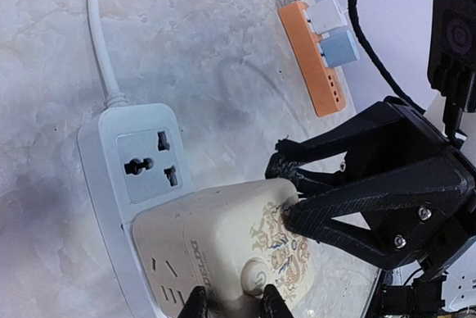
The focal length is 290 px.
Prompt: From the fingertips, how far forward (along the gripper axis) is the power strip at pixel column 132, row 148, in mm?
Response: 61 mm

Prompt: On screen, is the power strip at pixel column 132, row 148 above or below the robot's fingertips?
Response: Above

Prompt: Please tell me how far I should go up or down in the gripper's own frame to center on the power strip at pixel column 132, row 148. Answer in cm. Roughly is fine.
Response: Up 3 cm

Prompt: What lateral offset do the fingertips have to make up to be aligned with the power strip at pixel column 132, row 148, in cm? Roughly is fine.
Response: Left 5 cm

